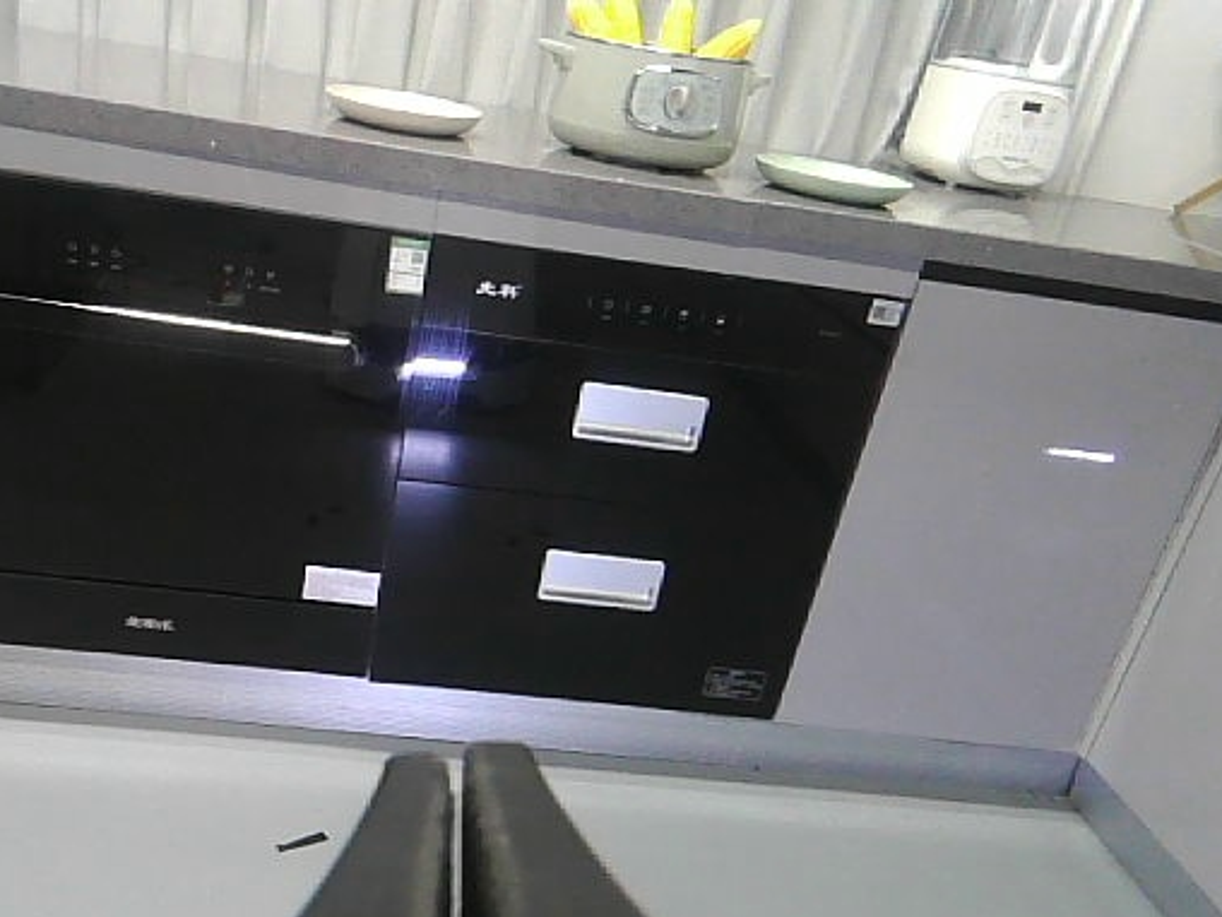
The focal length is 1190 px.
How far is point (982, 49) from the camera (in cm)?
183.8
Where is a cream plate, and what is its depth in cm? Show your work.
Pixel: (383, 107)
Opposite edges: (331, 100), (476, 121)
Size in pixels = √((476 − 331)² + (121 − 100)²) = 147 px
Real size ≈ 17.3 cm
Distance = focal length × real size ÷ size in pixels = 1190 × 17.3 ÷ 147 = 140.0 cm
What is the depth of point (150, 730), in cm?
161.7
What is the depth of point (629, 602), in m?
1.607
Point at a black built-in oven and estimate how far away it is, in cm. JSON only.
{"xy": [222, 434], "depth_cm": 145.3}
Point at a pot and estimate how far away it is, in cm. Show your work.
Pixel: (633, 102)
Opposite edges: (556, 91), (739, 119)
Size in pixels = √((739 − 556)² + (119 − 91)²) = 185 px
Real size ≈ 22.4 cm
Distance = focal length × real size ÷ size in pixels = 1190 × 22.4 ÷ 185 = 144.1 cm
